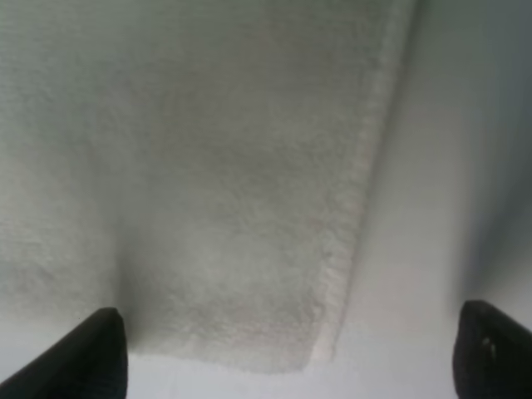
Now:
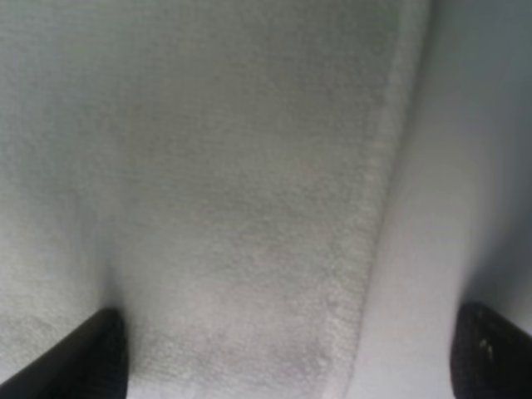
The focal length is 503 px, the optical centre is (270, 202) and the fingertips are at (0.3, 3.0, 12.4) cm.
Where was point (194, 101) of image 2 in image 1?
[202, 60]
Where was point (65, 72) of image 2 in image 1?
[83, 31]
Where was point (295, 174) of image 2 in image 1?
[294, 130]
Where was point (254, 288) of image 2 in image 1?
[252, 237]
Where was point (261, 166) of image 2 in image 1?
[263, 122]
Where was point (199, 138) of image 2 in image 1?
[206, 94]
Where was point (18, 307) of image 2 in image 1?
[25, 255]
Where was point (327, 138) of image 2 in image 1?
[325, 96]
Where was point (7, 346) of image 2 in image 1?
[10, 294]
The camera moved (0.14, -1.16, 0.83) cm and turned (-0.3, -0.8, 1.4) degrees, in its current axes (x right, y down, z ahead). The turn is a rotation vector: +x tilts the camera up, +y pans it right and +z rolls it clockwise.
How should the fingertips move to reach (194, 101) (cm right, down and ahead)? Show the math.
Same point in image 1: (202, 60)
Lens distortion: small
Corrected for the turn = (202, 60) rotated by (0.3, 0.8, -1.4) degrees = (206, 59)
Parallax in y = 59 − 101 = -42 px
Pixels from centre = 59 − 202 = -143 px
Depth = (focal length × move down − pixels from centre × move ahead) / parallax = (503 × (-1.16) − (-143) × 0.83) / (-42) = (-583.48 − (-118.69)) / (-42) = -464.79 / (-42) = 11.1 cm
Right of the camera = (x − centre x) × depth / focal length = (194 − 270) × 11.1 / 503 = -1.7 cm
Down from the camera = (y − centre y) × depth / focal length = (101 − 202) × 11.1 / 503 = -2.2 cm
Offset = (right, down, depth) − fingertips = (-1.7, -2.2, 11.1) − (0.3, 3.0, 12.4) = (-2.0, -5.2, -1.3) cm
Between the fingers? no
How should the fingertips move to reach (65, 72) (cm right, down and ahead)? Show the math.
Same point in image 1: (83, 31)
Lens distortion: small
Corrected for the turn = (83, 31) rotated by (0.3, 0.8, -1.4) degrees = (87, 33)
Parallax in y = 33 − 72 = -39 px
Pixels from centre = 33 − 202 = -169 px
Depth = (focal length × move down − pixels from centre × move ahead) / parallax = (503 × (-1.16) − (-169) × 0.83) / (-39) = (-583.48 − (-140.27)) / (-39) = -443.21 / (-39) = 11.4 cm
Right of the camera = (x − centre x) × depth / focal length = (65 − 270) × 11.4 / 503 = -4.6 cm
Down from the camera = (y − centre y) × depth / focal length = (72 − 202) × 11.4 / 503 = -2.9 cm
Offset = (right, down, depth) − fingertips = (-4.6, -2.9, 11.4) − (0.3, 3.0, 12.4) = (-4.9, -5.9, -1.0) cm
Between the fingers? no
